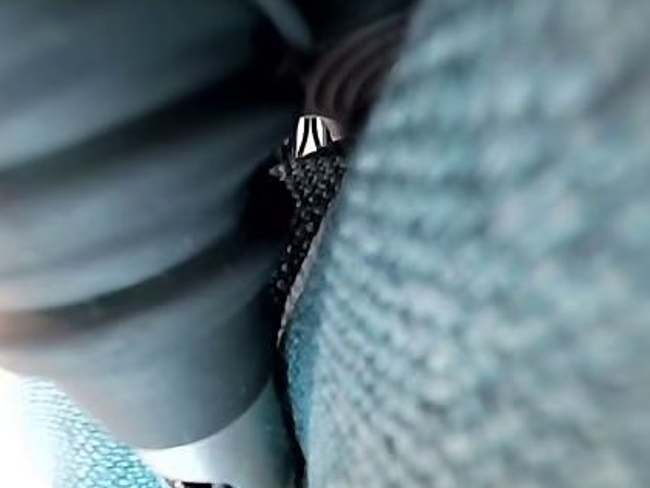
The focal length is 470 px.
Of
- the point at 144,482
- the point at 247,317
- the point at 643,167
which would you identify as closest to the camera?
the point at 643,167

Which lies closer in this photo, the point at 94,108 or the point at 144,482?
the point at 94,108

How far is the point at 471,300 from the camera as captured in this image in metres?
0.039

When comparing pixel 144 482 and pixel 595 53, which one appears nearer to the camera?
pixel 595 53

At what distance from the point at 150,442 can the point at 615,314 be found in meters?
0.057

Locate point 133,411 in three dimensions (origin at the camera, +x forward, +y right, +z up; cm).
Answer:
(5.7, -2.5, -2.1)

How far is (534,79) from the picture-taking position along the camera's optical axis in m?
0.036

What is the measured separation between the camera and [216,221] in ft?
0.165

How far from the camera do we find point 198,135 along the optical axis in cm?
4.4

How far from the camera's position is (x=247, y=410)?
0.205ft

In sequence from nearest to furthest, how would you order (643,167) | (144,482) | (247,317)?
(643,167)
(247,317)
(144,482)

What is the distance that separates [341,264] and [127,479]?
6.0cm

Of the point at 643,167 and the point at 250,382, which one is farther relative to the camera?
the point at 250,382

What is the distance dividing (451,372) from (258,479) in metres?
0.042

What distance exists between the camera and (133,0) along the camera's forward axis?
38mm

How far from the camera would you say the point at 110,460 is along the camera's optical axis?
0.258 ft

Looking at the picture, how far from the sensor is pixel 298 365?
2.44 inches

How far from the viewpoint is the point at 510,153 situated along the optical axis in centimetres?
3.8

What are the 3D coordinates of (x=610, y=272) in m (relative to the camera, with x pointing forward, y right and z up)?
(0.032, 0.019, -0.002)

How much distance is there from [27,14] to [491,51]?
35 millimetres

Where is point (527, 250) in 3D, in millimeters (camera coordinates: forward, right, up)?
(36, 15, -1)

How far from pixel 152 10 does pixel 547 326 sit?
38mm

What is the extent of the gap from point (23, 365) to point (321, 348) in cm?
3.4
